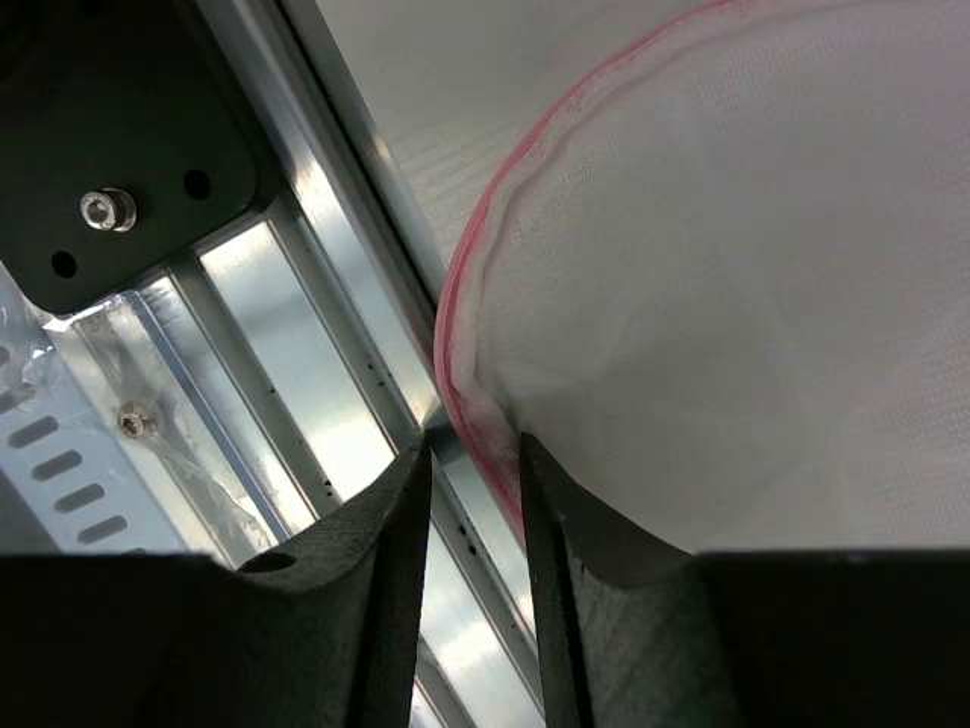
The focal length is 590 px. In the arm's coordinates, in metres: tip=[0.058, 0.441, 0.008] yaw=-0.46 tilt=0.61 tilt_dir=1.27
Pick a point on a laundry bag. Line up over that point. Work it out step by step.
Laundry bag: pixel (708, 287)
Going straight down, the gripper lands at: (474, 448)
Error right in the image ≈ 0.052 m
Error up in the image ≈ 0.041 m
Image right, in the arm's axes = (cos(yaw), sin(yaw)) = (cos(-0.46), sin(-0.46)) = (0.896, -0.444)
Image up, in the arm's axes = (-sin(yaw), cos(yaw)) = (0.444, 0.896)
Move = error right × image right + error up × image up = 0.052 × (0.896, -0.444) + 0.041 × (0.444, 0.896) = (0.065, 0.014) m
Target = tip + move = (0.058, 0.441) + (0.065, 0.014) = (0.123, 0.455) m
Distance to move = √(0.065² + 0.014²) = 0.066 m
Already lined up (within 0.02 m)? 0.066 ≥ 0.02, so no
